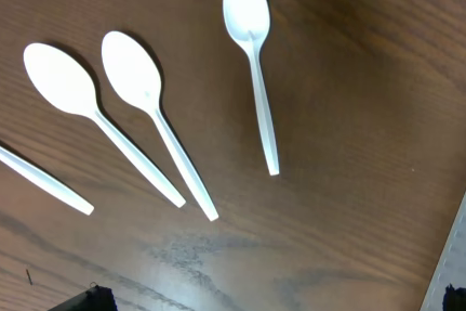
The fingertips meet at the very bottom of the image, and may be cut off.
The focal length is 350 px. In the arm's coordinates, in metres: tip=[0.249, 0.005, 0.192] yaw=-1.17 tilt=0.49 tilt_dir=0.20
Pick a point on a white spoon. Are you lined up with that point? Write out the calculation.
White spoon: at (245, 7)
Where the gripper would land: (249, 227)
Gap right in the image ≈ -0.006 m
Gap up in the image ≈ 0.182 m
Image right, in the arm's axes = (cos(yaw), sin(yaw)) = (cos(-1.17), sin(-1.17)) = (0.390, -0.921)
Image up, in the arm's axes = (-sin(yaw), cos(yaw)) = (0.921, 0.390)
Move = gap right × image right + gap up × image up = -0.006 × (0.390, -0.921) + 0.182 × (0.921, 0.390) = (0.165, 0.077) m
Target = tip + move = (0.249, 0.005) + (0.165, 0.077) = (0.414, 0.082) m
Length of the move = √(0.165² + 0.077²) = 0.182 m
Lined up (within 0.02 m)? 0.182 ≥ 0.02, so no
